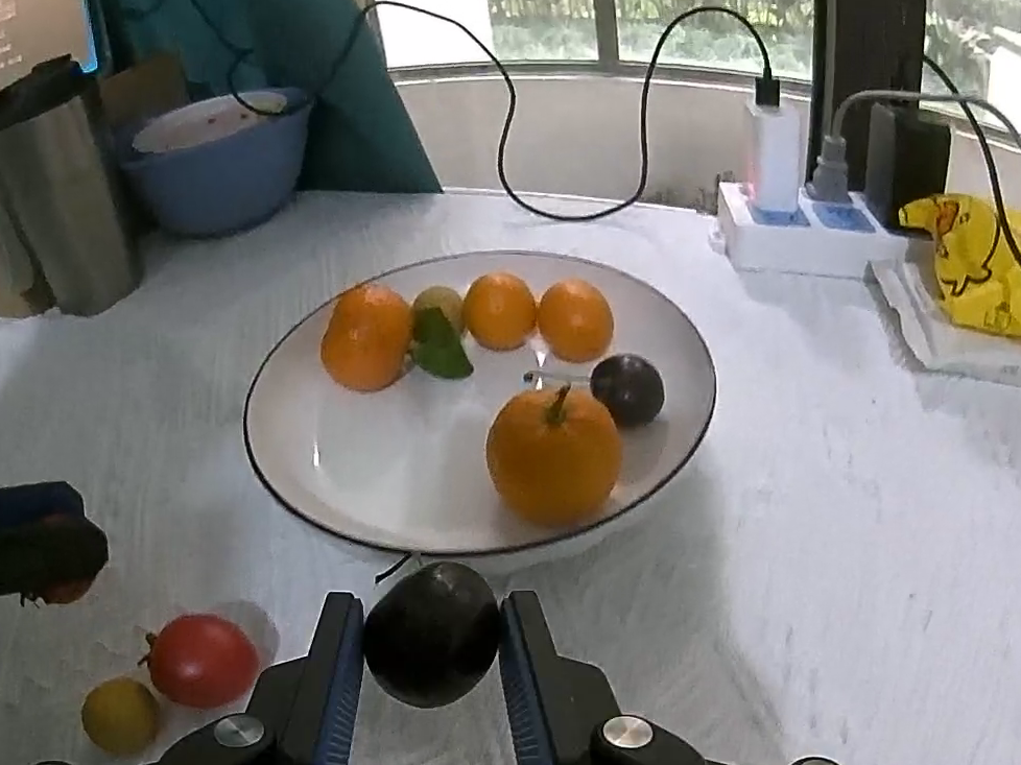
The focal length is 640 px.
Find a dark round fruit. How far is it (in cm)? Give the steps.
Pixel: (625, 383)
Endpoints: (606, 358), (654, 418)
Size in the image = sqrt((654 - 606)^2 + (418 - 358)^2) = 77 px
True size: about 2.8 cm
Distance = focal length * true size / size in the image = 640 * 2.8 / 77 = 23.3 cm
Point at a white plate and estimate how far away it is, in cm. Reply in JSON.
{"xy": [387, 468], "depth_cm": 24.2}
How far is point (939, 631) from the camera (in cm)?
15.0
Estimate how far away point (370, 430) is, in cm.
25.7
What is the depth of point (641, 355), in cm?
25.0
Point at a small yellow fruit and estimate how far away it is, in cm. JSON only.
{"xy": [121, 713], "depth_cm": 16.5}
